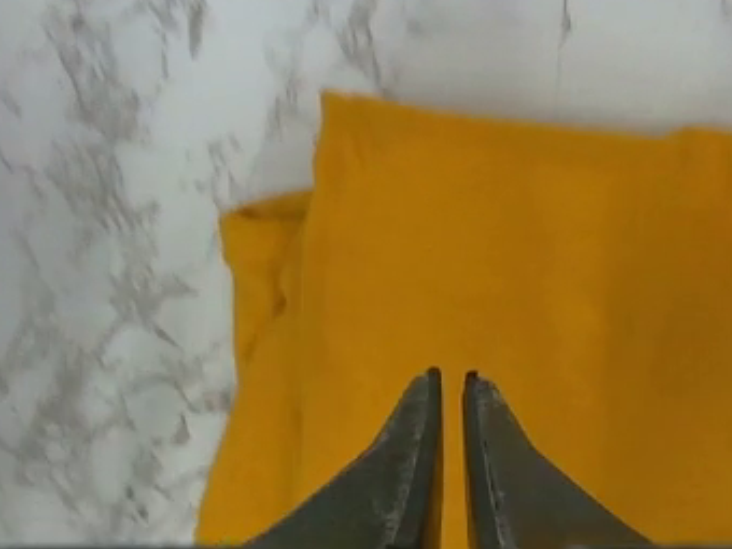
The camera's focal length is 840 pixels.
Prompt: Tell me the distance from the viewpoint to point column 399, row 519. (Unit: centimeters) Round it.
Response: 9cm

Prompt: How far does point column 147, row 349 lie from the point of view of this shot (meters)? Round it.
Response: 0.31m

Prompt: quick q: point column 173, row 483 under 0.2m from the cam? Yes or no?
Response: no

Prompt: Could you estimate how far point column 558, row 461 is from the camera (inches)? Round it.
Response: 9in

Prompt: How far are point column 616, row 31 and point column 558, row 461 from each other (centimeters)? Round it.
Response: 15cm

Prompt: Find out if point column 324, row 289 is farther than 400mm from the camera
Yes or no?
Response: no

